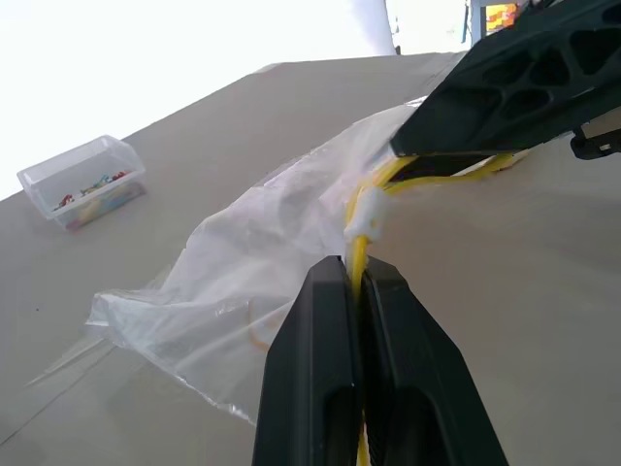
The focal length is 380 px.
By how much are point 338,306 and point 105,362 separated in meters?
0.205

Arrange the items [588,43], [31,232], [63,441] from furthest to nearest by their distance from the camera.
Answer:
[31,232] → [63,441] → [588,43]

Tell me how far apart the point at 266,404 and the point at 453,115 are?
2.87 inches

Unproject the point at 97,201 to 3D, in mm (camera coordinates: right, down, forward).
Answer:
(-225, -37, 404)

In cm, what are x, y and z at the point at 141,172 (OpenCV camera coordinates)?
(-19.2, -7.3, 43.6)

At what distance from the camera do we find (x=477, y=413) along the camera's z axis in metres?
0.057

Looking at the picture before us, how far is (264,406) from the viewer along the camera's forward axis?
0.060 meters

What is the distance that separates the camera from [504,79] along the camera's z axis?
84 millimetres

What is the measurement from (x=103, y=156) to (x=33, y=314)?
246mm

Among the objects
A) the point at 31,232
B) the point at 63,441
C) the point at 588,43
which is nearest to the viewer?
the point at 588,43

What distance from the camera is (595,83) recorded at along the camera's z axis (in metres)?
0.083

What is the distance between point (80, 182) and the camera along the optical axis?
0.441 meters

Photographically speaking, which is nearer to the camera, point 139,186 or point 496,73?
point 496,73

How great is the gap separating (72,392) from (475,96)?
0.799ft

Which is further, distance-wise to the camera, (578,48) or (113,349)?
(113,349)

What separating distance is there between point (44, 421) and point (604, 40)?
10.82 inches

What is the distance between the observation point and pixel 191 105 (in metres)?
0.678

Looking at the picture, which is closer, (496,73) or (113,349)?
(496,73)

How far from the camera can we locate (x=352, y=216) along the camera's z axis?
0.291 ft

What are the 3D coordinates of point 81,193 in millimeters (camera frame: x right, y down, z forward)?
(-256, -48, 428)

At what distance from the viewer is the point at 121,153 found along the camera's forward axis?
45.8 centimetres

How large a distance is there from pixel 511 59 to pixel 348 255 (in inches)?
2.20

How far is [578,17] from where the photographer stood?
3.11 inches
